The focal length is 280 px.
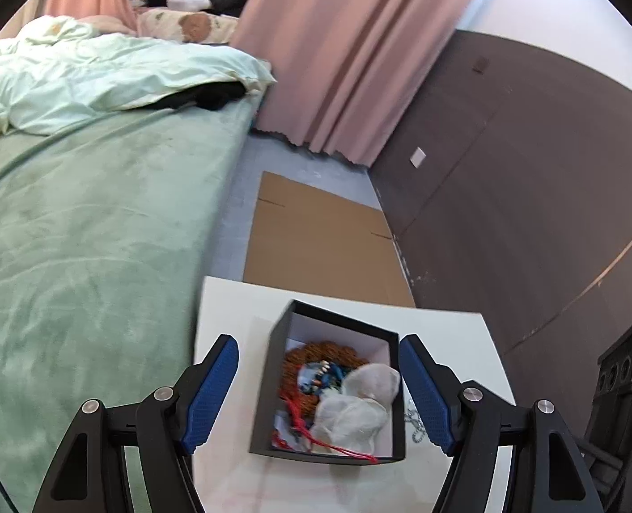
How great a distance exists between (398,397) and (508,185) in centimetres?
86.9

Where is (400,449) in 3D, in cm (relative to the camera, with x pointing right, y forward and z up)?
(6.2, 15.8, -14.1)

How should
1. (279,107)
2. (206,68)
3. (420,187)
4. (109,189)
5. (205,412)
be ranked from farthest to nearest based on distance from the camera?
(279,107) → (420,187) → (206,68) → (109,189) → (205,412)

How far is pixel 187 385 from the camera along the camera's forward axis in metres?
0.07

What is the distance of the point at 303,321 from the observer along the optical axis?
0.729ft

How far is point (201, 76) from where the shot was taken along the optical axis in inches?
18.63

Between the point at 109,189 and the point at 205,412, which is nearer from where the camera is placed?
the point at 205,412

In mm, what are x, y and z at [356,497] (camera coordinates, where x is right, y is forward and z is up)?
(34, 163, -202)

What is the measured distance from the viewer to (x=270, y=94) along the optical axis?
127.9cm

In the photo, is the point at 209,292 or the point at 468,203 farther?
the point at 468,203

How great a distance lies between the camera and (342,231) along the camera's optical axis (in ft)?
3.89

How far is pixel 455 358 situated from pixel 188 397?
353mm

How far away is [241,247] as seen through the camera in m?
0.89

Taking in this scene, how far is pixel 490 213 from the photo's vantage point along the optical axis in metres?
0.80

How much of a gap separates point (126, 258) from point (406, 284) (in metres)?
1.07

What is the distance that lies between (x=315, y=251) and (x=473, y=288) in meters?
0.58

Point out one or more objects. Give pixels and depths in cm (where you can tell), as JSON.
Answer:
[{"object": "dark wall", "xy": [516, 187], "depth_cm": 70.6}, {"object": "sheer white pouch", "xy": [359, 402], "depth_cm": 17.8}, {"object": "white table", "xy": [234, 313], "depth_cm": 24.2}, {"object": "black jewelry box", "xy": [395, 402], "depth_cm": 19.0}, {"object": "green cover", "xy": [69, 245]}, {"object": "brown bead bracelet", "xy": [310, 353]}]

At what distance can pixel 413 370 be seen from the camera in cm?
9.4
